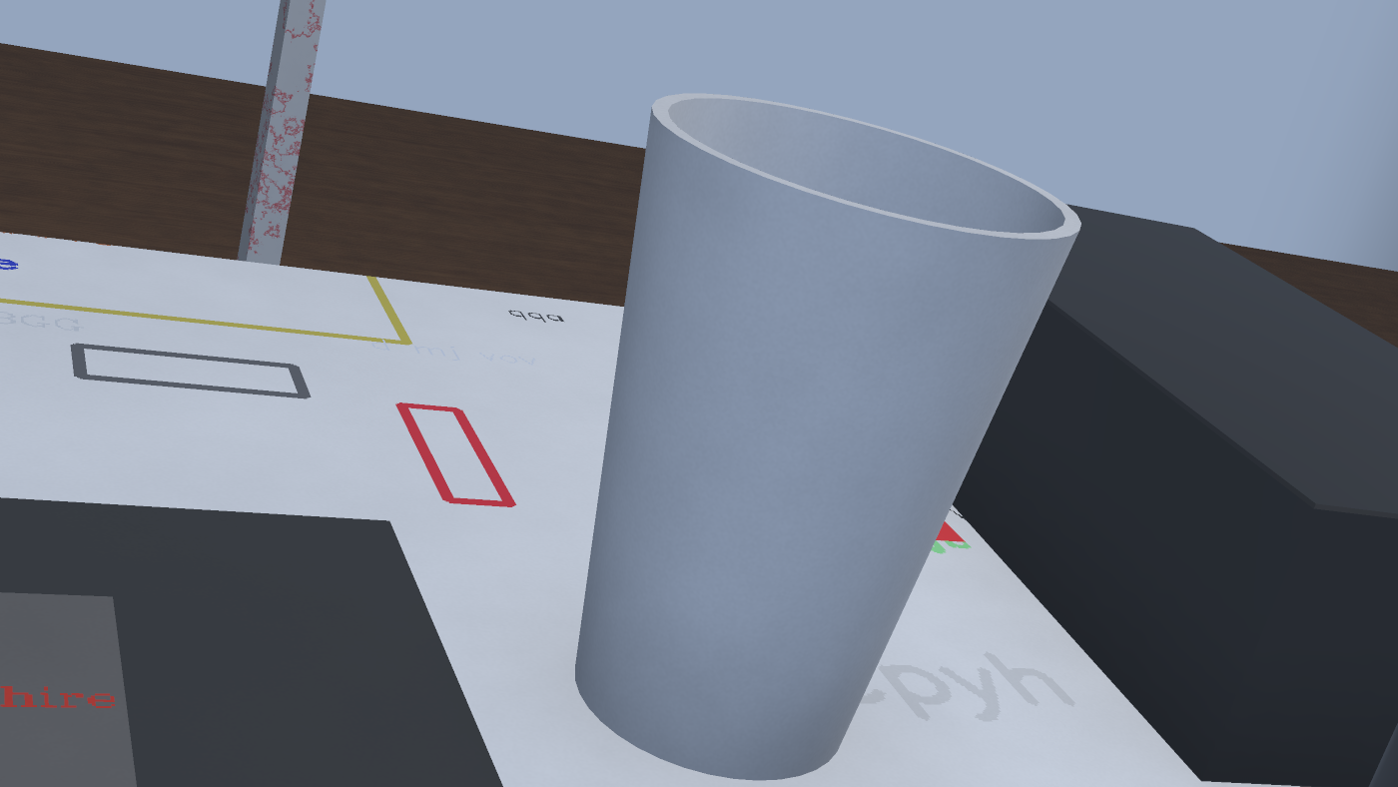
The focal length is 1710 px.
Prompt: Camera distance of the box at (1207, 501)? (Unit: mm)
Response: I'd say 377 mm.

Prompt: between the surface at (1206, 319) and the cup at (792, 417) which is further from camera
Response: Farther: the surface at (1206, 319)

Prompt: Check: the surface at (1040, 594) nearer than 860 mm to camera?
Response: Yes.

Prompt: Please tell me the depth of the surface at (251, 784) as seen from the camera. (Unit: mm)
Response: I'd estimate 285 mm.

